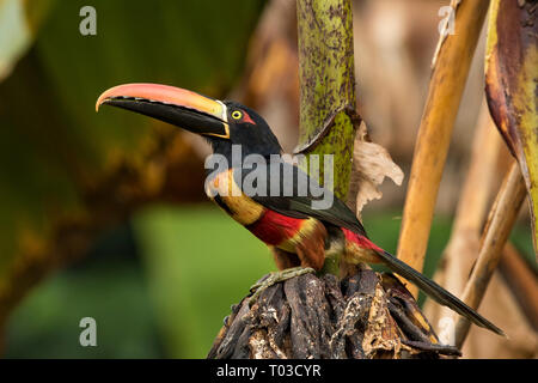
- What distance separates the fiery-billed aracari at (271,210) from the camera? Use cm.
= 98.4
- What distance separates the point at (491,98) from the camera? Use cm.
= 90.5
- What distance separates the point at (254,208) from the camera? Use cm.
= 98.1
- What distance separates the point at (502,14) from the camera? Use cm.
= 92.5
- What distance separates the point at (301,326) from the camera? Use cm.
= 85.4
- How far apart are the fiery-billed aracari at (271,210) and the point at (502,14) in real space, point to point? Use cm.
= 23.8
